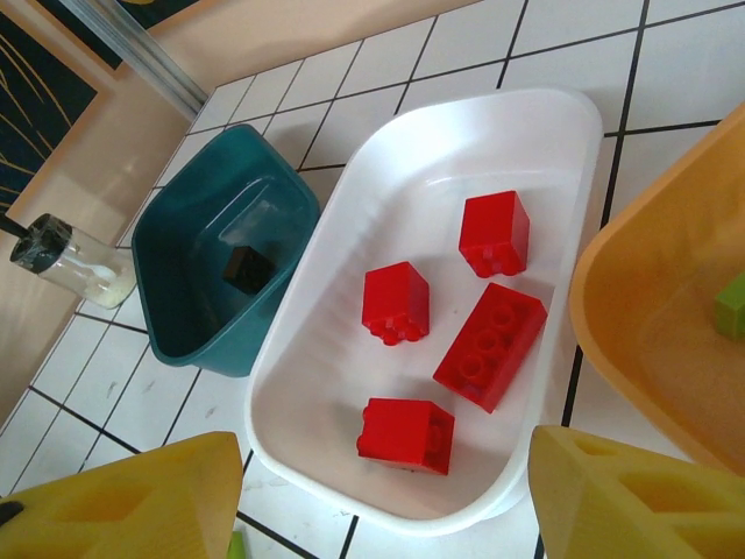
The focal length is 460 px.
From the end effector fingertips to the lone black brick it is thirty-two centimetres.
